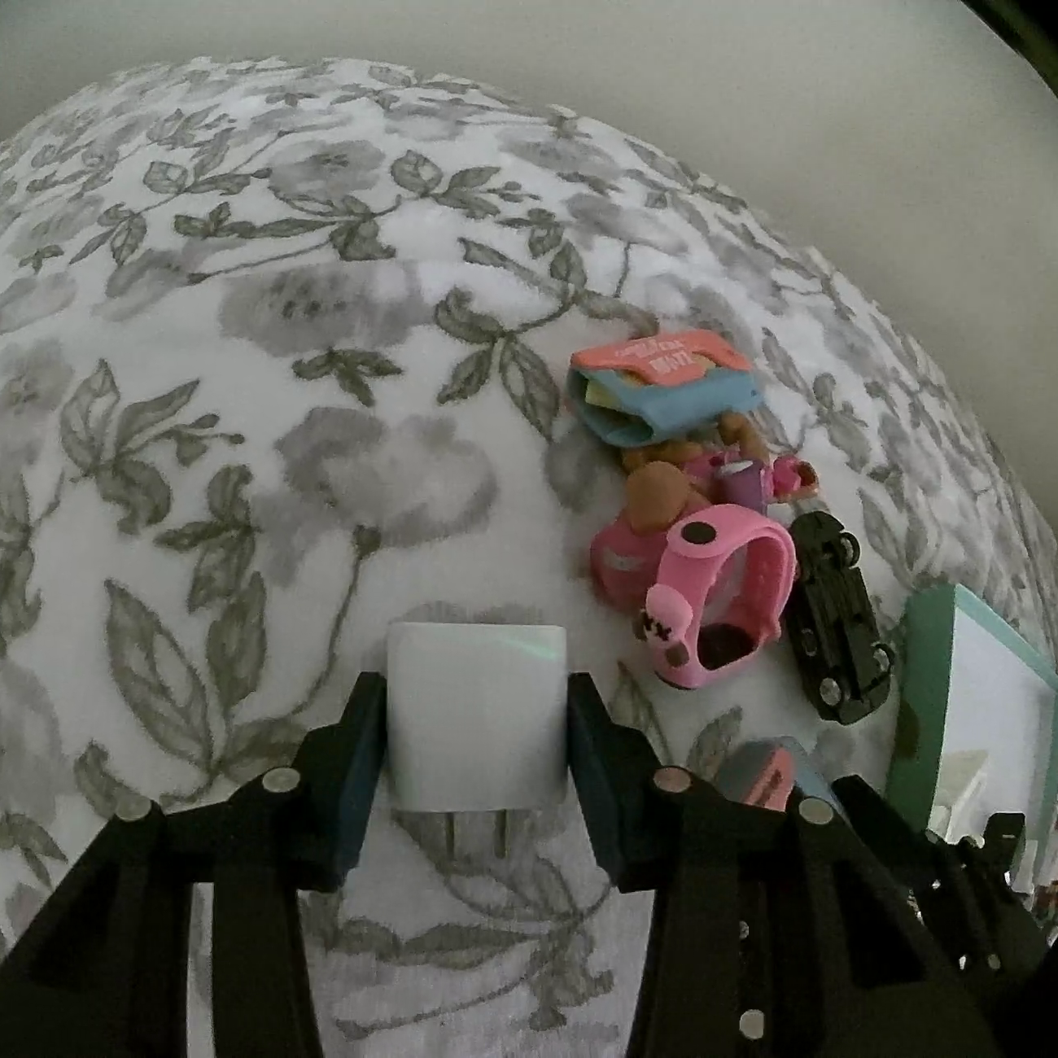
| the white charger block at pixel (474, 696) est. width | 4.0 cm |
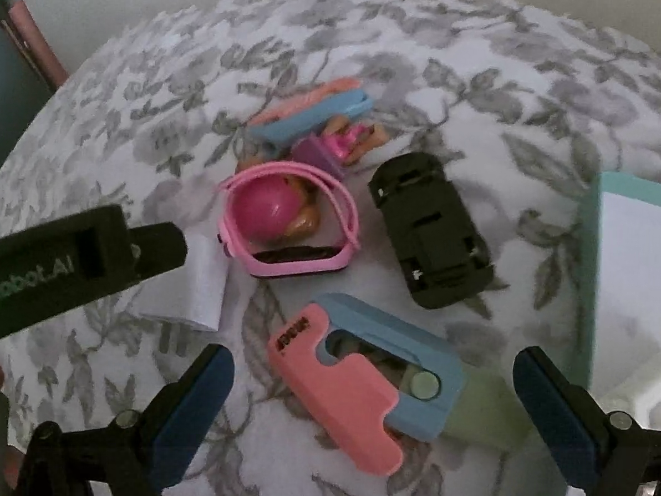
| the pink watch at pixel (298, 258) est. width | 6.1 cm |
